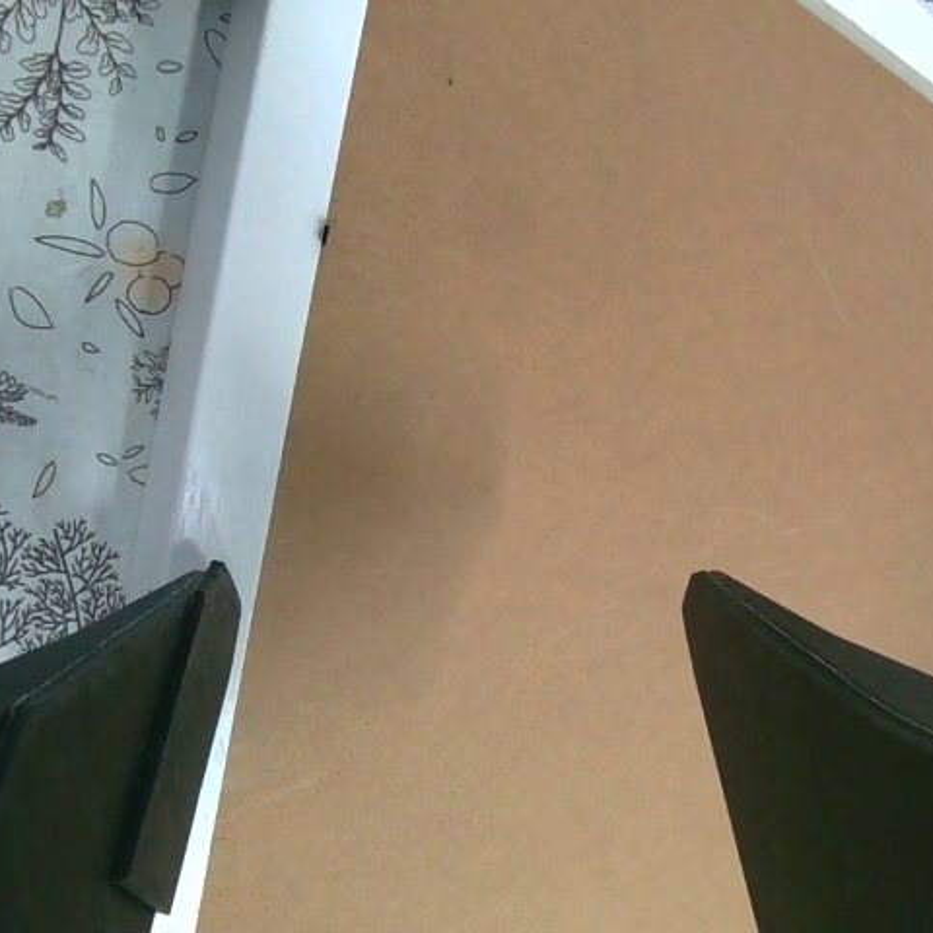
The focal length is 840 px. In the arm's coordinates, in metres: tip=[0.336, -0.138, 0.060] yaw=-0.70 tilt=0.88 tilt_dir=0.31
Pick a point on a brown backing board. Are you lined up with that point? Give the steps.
Brown backing board: at (724, 331)
Where the gripper would land if it went straight down: (366, 539)
Offset right in the image ≈ 0.105 m
Offset up in the image ≈ 0.045 m
Image right, in the arm's axes = (cos(yaw), sin(yaw)) = (cos(-0.70), sin(-0.70)) = (0.765, -0.644)
Image up, in the arm's axes = (-sin(yaw), cos(yaw)) = (0.644, 0.765)
Move = offset right × image right + offset up × image up = 0.105 × (0.765, -0.644) + 0.045 × (0.644, 0.765) = (0.109, -0.033) m
Target = tip + move = (0.336, -0.138) + (0.109, -0.033) = (0.445, -0.171) m
Length of the move = √(0.109² + (-0.033)²) = 0.114 m
Lined up (within 0.02 m)? 0.114 ≥ 0.02, so no
